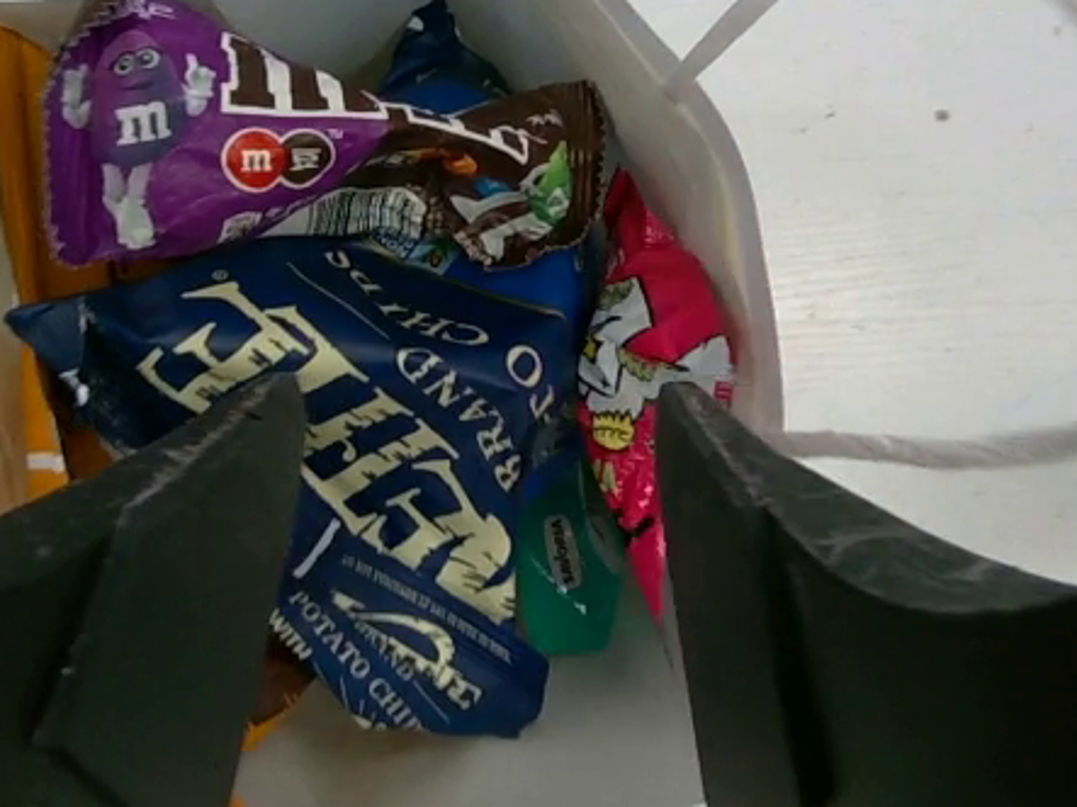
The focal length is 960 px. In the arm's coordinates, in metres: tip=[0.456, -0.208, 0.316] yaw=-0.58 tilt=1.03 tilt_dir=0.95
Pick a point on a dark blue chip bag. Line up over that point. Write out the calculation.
Dark blue chip bag: at (438, 382)
Spot straight below the gripper: (469, 409)
Gap right in the image: about -0.006 m
Gap up in the image: about 0.006 m
Image right, in the arm's axes = (cos(yaw), sin(yaw)) = (cos(-0.58), sin(-0.58)) = (0.836, -0.548)
Image up, in the arm's axes = (-sin(yaw), cos(yaw)) = (0.548, 0.836)
Move = gap right * image right + gap up * image up = -0.006 * (0.836, -0.548) + 0.006 * (0.548, 0.836) = (-0.002, 0.008) m
Goal = tip + move = (0.456, -0.208) + (-0.002, 0.008) = (0.454, -0.200) m
Distance to move = sqrt((-0.002)^2 + 0.008^2) = 0.008 m
Lined up before the move (within 0.02 m)? 0.008 < 0.02, so yes
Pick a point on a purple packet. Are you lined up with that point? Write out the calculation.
Purple packet: at (190, 137)
Spot straight below the gripper: (469, 409)
Gap right in the image: about -0.049 m
Gap up in the image: about 0.046 m
Image right, in the arm's axes = (cos(yaw), sin(yaw)) = (cos(-0.58), sin(-0.58)) = (0.836, -0.548)
Image up, in the arm's axes = (-sin(yaw), cos(yaw)) = (0.548, 0.836)
Move = gap right * image right + gap up * image up = -0.049 * (0.836, -0.548) + 0.046 * (0.548, 0.836) = (-0.016, 0.065) m
Goal = tip + move = (0.456, -0.208) + (-0.016, 0.065) = (0.440, -0.143) m
Distance to move = sqrt((-0.016)^2 + 0.065^2) = 0.067 m
Lined up (within 0.02 m)? 0.067 >= 0.02, so no
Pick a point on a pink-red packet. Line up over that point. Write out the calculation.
Pink-red packet: at (655, 334)
Spot straight below the gripper: (469, 409)
Gap right in the image: about 0.041 m
Gap up in the image: about 0.017 m
Image right, in the arm's axes = (cos(yaw), sin(yaw)) = (cos(-0.58), sin(-0.58)) = (0.836, -0.548)
Image up, in the arm's axes = (-sin(yaw), cos(yaw)) = (0.548, 0.836)
Move = gap right * image right + gap up * image up = 0.041 * (0.836, -0.548) + 0.017 * (0.548, 0.836) = (0.044, -0.008) m
Goal = tip + move = (0.456, -0.208) + (0.044, -0.008) = (0.500, -0.216) m
Distance to move = sqrt(0.044^2 + (-0.008)^2) = 0.045 m
Lined up before the move (within 0.02 m)? 0.045 >= 0.02, so no
